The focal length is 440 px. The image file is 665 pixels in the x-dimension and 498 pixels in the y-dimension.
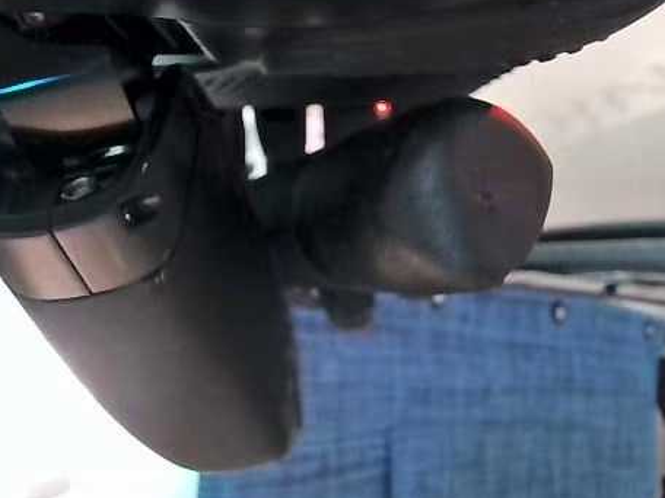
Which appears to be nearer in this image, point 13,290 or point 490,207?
point 13,290

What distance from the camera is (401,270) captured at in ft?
0.264

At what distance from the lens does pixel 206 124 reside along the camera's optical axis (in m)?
0.070

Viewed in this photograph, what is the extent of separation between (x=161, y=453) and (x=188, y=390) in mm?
18

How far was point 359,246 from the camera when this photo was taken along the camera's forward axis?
3.26 inches

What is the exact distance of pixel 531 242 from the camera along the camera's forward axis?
0.086 metres

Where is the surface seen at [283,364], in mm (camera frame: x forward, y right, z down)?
(83, -9, 22)

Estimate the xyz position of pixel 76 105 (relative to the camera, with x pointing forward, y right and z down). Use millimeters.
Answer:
(56, -34, -19)

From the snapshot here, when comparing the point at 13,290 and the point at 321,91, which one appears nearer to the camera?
the point at 13,290

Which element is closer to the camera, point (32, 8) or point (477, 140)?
point (32, 8)

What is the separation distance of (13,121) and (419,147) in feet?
0.199

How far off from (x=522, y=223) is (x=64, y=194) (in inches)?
2.94

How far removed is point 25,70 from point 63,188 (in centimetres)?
1.6

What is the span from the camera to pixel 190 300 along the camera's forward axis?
0.211ft

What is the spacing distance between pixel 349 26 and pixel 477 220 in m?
0.040

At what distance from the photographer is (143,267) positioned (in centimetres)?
5.8

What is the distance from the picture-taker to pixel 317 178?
0.093 m

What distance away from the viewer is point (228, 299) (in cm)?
7.0

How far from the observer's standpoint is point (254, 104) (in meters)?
0.088

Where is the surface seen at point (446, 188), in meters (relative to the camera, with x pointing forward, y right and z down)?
(0.076, 0.019, -0.010)

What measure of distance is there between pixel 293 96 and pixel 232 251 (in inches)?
1.39
